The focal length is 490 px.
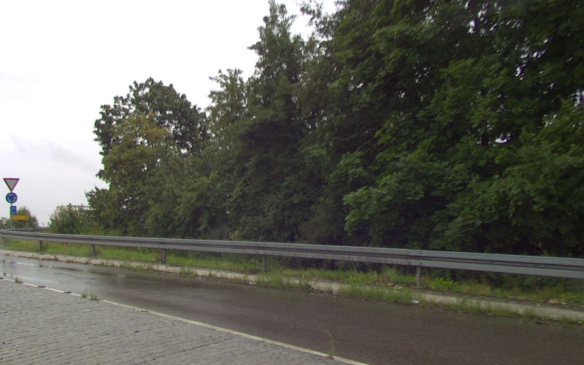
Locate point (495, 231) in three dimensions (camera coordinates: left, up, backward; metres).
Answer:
(-4.37, -1.06, -11.55)

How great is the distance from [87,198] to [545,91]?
28582mm

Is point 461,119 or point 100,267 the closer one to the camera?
point 461,119

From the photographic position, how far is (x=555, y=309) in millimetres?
7888

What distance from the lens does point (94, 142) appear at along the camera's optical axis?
117 feet

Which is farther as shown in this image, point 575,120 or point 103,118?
point 103,118

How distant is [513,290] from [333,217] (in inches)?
199

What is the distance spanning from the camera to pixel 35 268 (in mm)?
19093

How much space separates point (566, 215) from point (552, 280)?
1353mm

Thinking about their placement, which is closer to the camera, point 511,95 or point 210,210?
point 511,95

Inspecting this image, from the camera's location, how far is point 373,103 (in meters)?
14.2

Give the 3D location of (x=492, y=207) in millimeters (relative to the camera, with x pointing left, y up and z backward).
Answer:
(-4250, -559, -11384)

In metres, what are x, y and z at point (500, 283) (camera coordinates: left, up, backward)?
(-4.48, -2.16, -11.51)

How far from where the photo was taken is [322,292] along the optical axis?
32.8 ft

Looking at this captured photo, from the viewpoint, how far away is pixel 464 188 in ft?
39.4

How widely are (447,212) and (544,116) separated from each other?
3.20m

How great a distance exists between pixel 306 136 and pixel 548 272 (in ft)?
31.1

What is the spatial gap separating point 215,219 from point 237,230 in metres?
1.33

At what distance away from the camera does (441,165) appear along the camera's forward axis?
12.7 metres

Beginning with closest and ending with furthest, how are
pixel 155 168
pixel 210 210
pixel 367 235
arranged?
pixel 367 235 < pixel 210 210 < pixel 155 168

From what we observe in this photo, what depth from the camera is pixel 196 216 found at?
20929 mm

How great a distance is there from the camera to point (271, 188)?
1927cm

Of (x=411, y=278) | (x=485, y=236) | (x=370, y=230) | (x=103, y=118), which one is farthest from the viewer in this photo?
(x=103, y=118)
